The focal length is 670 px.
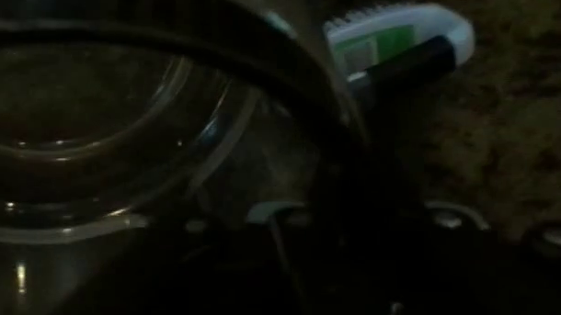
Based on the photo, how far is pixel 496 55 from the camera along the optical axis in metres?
0.43

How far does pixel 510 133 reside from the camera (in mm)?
468

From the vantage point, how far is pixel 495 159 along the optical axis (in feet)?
1.55

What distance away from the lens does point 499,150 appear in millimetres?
471

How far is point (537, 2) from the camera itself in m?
0.43

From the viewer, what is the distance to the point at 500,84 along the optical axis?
446mm

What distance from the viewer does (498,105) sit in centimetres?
45.3

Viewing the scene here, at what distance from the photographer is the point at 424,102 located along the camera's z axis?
42.4cm

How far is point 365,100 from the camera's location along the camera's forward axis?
0.32 metres
